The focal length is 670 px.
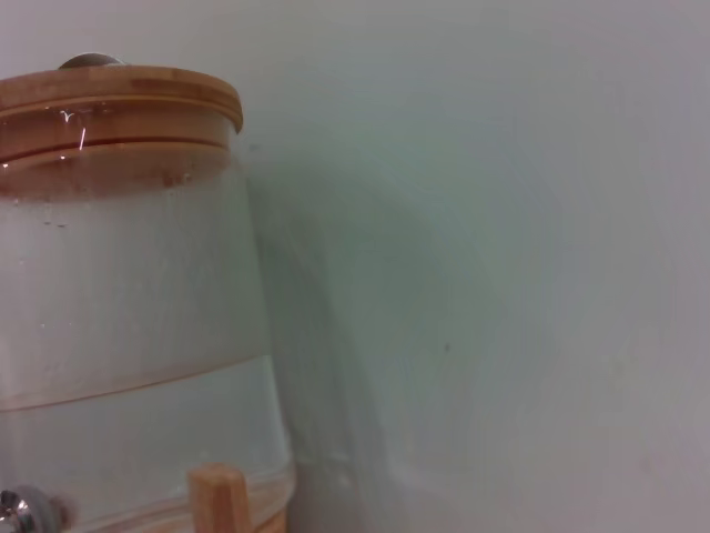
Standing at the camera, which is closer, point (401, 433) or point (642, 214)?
point (642, 214)

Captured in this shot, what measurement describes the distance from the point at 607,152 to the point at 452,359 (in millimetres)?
146

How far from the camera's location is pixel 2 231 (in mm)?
309

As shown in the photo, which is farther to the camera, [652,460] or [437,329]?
[437,329]

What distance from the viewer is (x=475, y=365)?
398 millimetres

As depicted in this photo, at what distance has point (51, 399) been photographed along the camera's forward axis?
300mm

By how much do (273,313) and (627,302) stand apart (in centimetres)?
21.9

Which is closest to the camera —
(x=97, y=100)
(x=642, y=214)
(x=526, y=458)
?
(x=97, y=100)

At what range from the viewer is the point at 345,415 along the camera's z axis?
17.08 inches

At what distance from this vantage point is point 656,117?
353 mm

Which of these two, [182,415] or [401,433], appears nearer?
[182,415]

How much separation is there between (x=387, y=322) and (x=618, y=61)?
0.196 metres

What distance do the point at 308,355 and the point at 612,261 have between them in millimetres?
196

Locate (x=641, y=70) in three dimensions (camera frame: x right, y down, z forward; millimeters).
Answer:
(146, -104, 355)

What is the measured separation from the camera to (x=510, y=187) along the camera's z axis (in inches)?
15.08

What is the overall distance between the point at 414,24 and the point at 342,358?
0.685 ft

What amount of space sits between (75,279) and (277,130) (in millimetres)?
181

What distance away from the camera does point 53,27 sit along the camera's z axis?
500 millimetres

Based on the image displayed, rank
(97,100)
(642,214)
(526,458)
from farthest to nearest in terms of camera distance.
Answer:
(526,458), (642,214), (97,100)

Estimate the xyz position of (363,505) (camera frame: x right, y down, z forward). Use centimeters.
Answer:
(0.0, 15.2, 43.4)

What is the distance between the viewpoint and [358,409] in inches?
16.91

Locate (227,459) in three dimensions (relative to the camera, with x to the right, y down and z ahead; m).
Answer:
(-0.064, 0.090, 0.320)

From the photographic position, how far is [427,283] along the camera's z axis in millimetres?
406
